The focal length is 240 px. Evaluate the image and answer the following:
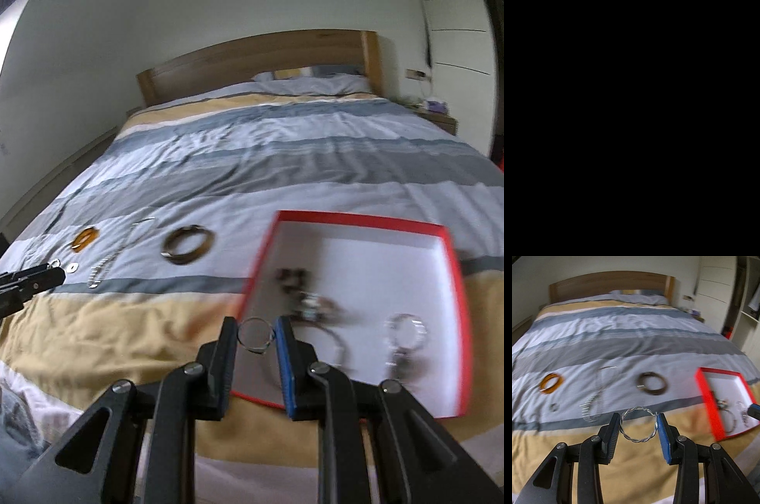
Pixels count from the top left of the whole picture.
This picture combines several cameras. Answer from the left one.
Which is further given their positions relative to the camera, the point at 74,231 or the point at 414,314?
the point at 74,231

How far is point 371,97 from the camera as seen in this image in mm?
1002

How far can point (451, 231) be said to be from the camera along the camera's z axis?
0.778 ft

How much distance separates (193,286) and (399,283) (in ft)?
0.765

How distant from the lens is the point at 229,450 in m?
0.140

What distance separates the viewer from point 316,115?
77.0 cm

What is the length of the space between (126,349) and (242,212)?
25.3 centimetres

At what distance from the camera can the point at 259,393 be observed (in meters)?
0.178

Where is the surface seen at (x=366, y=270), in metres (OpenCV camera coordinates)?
(0.125, 0.019, 0.239)

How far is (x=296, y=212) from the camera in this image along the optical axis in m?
0.273

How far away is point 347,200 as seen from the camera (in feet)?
1.069

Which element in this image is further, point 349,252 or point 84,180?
point 84,180

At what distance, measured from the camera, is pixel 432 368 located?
14.8 centimetres

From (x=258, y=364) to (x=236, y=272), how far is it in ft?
0.374

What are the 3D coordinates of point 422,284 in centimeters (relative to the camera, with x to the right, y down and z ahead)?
(18.4, 3.3, 20.6)

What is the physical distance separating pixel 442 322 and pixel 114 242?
1.644ft

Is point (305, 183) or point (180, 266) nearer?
point (180, 266)
